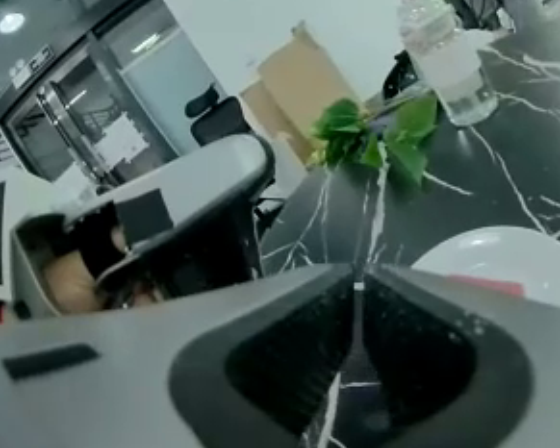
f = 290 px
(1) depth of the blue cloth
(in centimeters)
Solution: No blue cloth in this image.
(2) Give a pixel on a plate, and its distance along the optical axis in centimeters.
Solution: column 520, row 252, 17 cm
